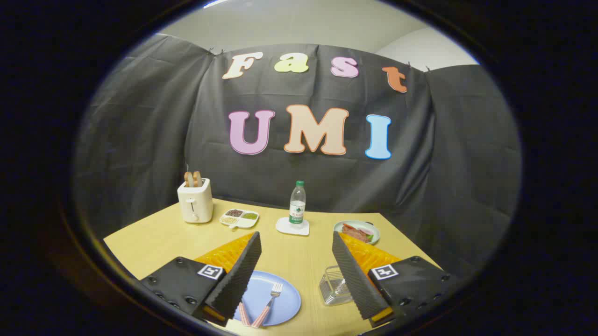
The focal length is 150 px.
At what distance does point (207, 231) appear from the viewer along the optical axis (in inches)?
18.89

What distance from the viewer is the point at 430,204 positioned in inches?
31.97

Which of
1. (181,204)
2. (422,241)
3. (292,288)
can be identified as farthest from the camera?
(422,241)

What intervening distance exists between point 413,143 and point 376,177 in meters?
0.404

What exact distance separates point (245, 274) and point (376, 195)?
940 millimetres

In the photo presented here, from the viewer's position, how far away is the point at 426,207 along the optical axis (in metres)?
0.847

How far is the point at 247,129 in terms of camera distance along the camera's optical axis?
2.715 feet

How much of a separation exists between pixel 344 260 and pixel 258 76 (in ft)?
3.643

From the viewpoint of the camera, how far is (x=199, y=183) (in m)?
0.546

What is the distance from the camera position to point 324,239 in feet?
1.843

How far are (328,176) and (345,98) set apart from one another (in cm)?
57.9

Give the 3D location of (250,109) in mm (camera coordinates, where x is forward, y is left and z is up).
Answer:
(810, 314, 448)

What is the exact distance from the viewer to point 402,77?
793 millimetres

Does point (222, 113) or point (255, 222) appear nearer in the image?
point (255, 222)

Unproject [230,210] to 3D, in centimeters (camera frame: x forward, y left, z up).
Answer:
(72.4, 38.3, -21.6)

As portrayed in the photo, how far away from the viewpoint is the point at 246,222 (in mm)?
599

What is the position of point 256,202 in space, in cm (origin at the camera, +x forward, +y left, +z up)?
(88.9, 28.3, -20.4)

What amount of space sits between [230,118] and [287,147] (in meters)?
0.429

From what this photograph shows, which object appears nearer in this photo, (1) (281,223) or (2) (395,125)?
(1) (281,223)

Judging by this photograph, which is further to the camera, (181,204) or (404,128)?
(404,128)

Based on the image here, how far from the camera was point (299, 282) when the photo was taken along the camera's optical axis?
308 mm

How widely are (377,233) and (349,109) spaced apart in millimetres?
799

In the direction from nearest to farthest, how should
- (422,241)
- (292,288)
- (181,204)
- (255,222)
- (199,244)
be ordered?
(292,288), (199,244), (181,204), (255,222), (422,241)
